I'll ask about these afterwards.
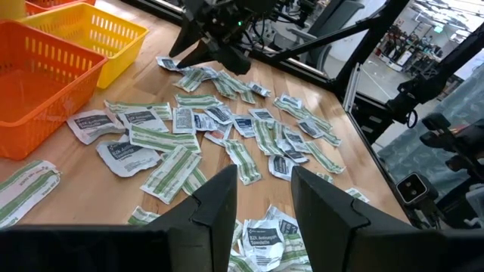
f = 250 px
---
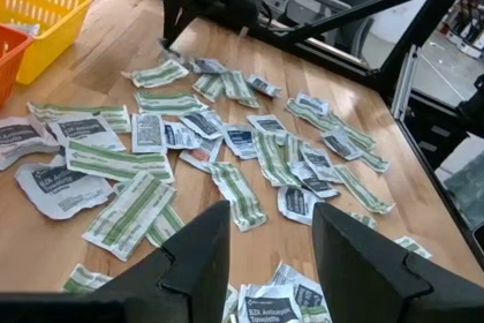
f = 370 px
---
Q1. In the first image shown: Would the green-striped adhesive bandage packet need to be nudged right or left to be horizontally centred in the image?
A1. right

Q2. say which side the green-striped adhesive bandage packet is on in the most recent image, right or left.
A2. left

